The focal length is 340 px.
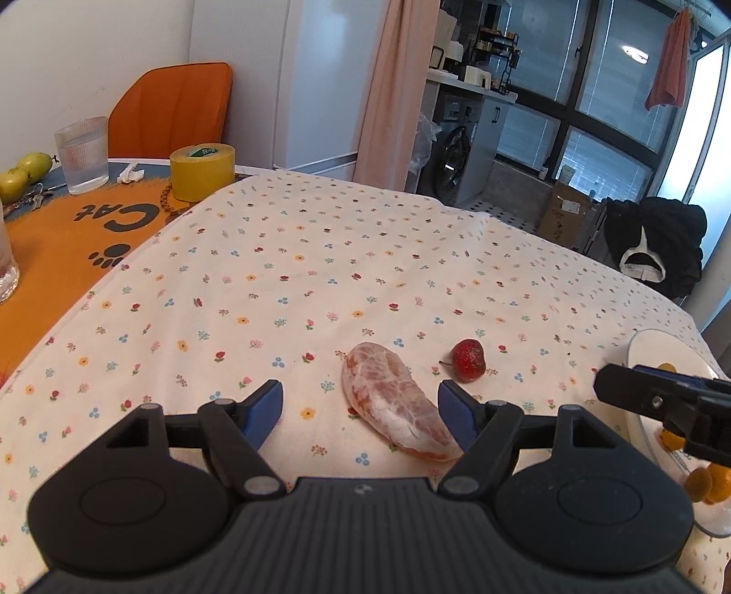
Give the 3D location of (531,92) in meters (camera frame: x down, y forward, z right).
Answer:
(-1.658, 2.017, 1.314)

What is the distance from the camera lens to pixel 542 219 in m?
2.143

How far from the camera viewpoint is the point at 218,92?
71.8cm

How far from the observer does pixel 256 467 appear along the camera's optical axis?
6.5 cm

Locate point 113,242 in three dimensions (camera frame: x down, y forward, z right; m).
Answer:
(-0.062, 0.265, -0.246)

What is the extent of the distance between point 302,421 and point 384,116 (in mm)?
1078

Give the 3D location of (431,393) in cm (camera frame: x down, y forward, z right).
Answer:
(5.3, 19.8, 4.2)

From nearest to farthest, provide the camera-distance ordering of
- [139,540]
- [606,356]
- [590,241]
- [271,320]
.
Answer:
[139,540]
[271,320]
[606,356]
[590,241]

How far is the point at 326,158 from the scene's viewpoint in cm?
96.4

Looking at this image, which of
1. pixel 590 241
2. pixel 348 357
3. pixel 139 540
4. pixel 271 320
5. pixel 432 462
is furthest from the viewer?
pixel 590 241

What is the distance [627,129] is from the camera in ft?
5.508

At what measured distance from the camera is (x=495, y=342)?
0.240 metres

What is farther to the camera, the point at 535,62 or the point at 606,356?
the point at 535,62

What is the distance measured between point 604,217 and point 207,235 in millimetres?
1253

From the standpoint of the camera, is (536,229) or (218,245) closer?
(218,245)

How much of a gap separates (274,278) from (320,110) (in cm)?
77.1

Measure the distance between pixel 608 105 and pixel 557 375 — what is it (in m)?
2.703

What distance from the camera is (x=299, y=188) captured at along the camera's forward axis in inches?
15.52

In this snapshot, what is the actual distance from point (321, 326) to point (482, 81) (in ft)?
6.439

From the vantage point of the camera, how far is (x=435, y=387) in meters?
0.202

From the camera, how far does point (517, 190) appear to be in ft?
7.859

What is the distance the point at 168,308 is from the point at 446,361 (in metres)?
0.187

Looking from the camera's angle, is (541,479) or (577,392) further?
(577,392)
